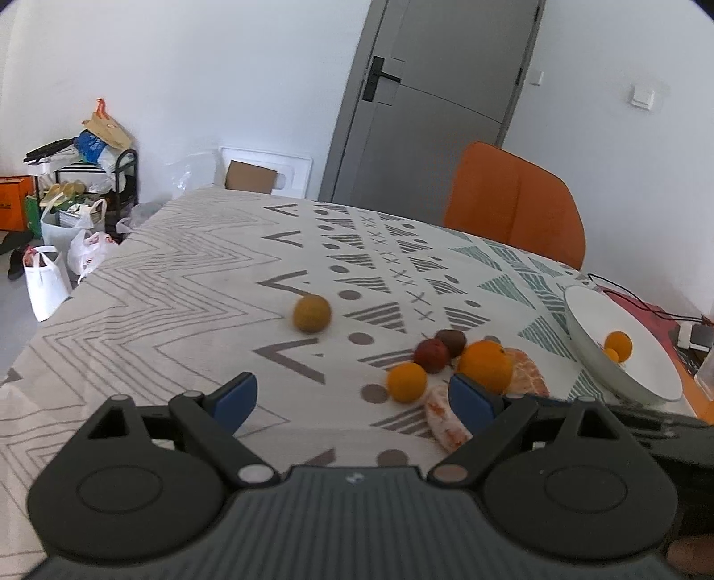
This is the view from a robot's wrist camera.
The large orange @ column 484, row 365 doesn't move. Which way, right or left, does the lone brownish-yellow fruit @ column 312, row 314 need to travel in the image to reach it?
1) left
2) right
2)

Given a 0.013 m finger opening, is the small orange @ column 405, row 383 narrow enough?
1) No
2) Yes
1)

To put the small orange @ column 405, row 383 where the white bowl @ column 588, row 357 is, should it go right or left in the photo?
1) right
2) left
1)

To end up at the red fruit @ column 430, row 355, should the white bowl @ column 588, row 357 be nudged left or right?
1) left
2) right
1)

Is the width of the lone brownish-yellow fruit @ column 312, row 314 over 0.01 m?
1) Yes
2) No
1)

